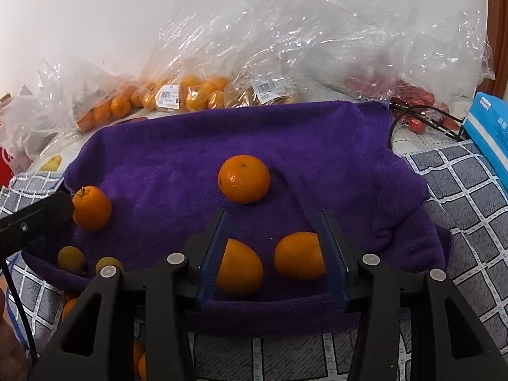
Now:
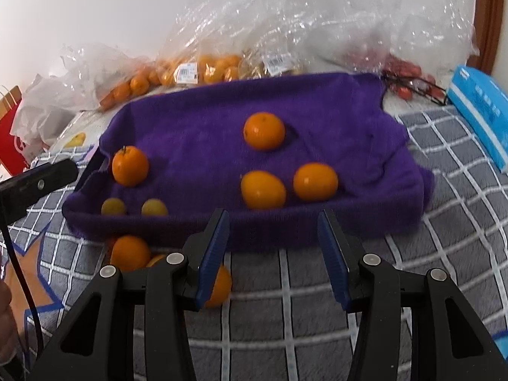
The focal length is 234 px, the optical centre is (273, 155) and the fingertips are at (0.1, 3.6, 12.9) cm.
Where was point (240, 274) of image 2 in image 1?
[206, 359]
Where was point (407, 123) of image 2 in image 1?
[420, 165]
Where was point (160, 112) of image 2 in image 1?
[133, 142]
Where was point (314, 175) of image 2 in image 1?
[300, 247]
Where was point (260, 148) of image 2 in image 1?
[238, 200]
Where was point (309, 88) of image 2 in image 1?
[305, 120]
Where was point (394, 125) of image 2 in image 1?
[409, 175]
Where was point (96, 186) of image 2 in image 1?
[56, 228]
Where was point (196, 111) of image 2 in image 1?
[172, 143]
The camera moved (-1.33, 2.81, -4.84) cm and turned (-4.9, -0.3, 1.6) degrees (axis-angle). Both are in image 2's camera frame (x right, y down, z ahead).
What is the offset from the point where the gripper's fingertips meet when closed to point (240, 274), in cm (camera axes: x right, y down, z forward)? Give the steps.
Same point in image 1: (206, 359)
Lens distortion: too large to triangulate
Depth by eye ≈ 15.4 cm
Right of the camera ≈ -2.4 cm
Down from the camera ≈ 8.7 cm
From the fingertips = (right, down, depth) - fingertips = (-2.4, 8.7, 15.4) - (0.1, 3.6, 12.9) = (-2.5, 5.1, 2.5) cm
Between the fingers? no
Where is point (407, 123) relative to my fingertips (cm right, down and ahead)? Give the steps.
Same point in image 1: (420, 165)
Lens distortion: too large to triangulate
Depth by eye ≈ 25.7 cm
Right of the camera ≈ 16.7 cm
Down from the camera ≈ -4.1 cm
From the fingertips = (right, down, depth) - fingertips = (16.7, -4.1, 25.7) - (0.1, 3.6, 12.9) = (16.6, -7.7, 12.8) cm
Between the fingers? no
